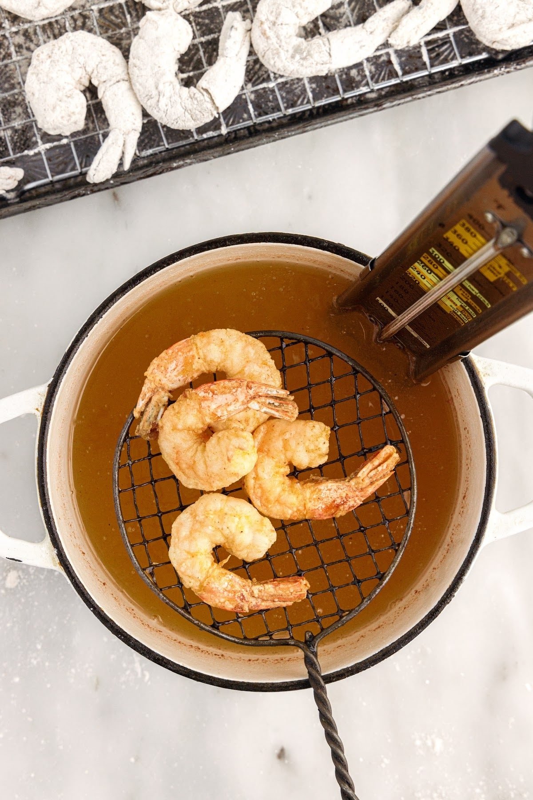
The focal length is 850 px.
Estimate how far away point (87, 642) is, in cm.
48.2
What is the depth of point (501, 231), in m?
0.31
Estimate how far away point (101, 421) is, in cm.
45.2
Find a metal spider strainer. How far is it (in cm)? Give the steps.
Position in the image: (299, 545)
Opposite edges: (248, 644), (340, 353)
Apparent size = √((340 − 248)² + (644 − 353)²) = 305 px
Physical size ≈ 16.1 cm
Distance from the camera = focal length × physical size ÷ apparent size = 850 × 16.1 ÷ 305 = 44.9 cm
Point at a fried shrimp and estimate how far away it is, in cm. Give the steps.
Position in the image: (315, 489)
Opposite edges: (254, 466), (383, 482)
Apparent size = √((383 − 254)² + (482 − 466)²) = 130 px
Physical size ≈ 6.1 cm
Distance from the camera = focal length × physical size ÷ apparent size = 850 × 6.1 ÷ 130 = 39.9 cm
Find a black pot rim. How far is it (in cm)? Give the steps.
Position in the image: (56, 537)
Opposite edges: (110, 297), (395, 652)
Apparent size = √((395 − 110)² + (652 − 297)²) = 455 px
Physical size ≈ 21.9 cm
Distance from the camera = focal length × physical size ÷ apparent size = 850 × 21.9 ÷ 455 = 40.9 cm
